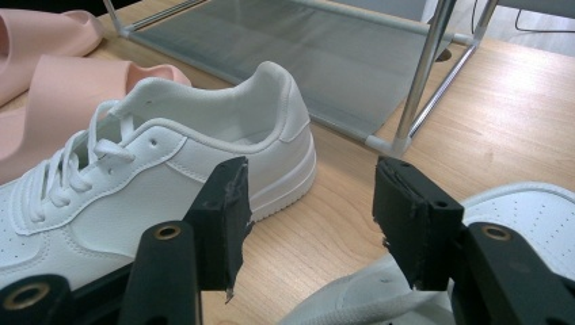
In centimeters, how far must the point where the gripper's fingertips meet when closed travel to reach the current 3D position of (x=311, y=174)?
13.4

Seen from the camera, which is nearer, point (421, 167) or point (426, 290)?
point (426, 290)

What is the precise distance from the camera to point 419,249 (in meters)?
0.075

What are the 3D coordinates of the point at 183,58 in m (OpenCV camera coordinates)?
(-0.144, -0.145, 0.411)

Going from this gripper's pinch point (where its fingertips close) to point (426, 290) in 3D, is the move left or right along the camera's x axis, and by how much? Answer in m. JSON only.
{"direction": "right", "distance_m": 0.028}

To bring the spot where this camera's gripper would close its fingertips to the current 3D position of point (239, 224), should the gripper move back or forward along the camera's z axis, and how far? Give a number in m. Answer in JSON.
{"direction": "back", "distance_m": 0.030}

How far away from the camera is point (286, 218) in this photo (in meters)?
0.241

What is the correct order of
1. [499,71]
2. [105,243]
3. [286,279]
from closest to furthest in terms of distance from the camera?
[105,243], [286,279], [499,71]

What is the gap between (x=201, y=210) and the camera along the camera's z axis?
0.071 metres

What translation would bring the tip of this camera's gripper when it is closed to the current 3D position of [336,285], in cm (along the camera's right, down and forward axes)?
(1.1, 4.2, 0.3)

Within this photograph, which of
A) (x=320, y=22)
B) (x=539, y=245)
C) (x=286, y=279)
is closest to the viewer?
(x=539, y=245)

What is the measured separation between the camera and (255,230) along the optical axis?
236mm

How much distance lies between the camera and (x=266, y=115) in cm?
23.8

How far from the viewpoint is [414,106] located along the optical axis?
0.231 m

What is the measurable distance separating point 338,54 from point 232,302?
0.333 metres

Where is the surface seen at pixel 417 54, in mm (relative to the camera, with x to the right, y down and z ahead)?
(172, -142, 389)

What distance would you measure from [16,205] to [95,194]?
2.12 inches

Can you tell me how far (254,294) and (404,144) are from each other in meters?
0.181

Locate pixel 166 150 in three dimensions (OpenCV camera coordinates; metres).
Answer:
(-0.069, -0.006, 0.168)

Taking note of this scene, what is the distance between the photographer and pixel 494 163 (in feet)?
0.878

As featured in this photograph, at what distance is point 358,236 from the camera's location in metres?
0.227

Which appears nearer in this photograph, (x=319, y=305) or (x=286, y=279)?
(x=319, y=305)

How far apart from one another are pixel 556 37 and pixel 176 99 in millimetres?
2134

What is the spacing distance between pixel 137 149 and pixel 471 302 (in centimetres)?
16.7

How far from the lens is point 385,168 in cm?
9.6

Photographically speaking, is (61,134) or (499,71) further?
(499,71)

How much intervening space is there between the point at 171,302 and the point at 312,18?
0.509m
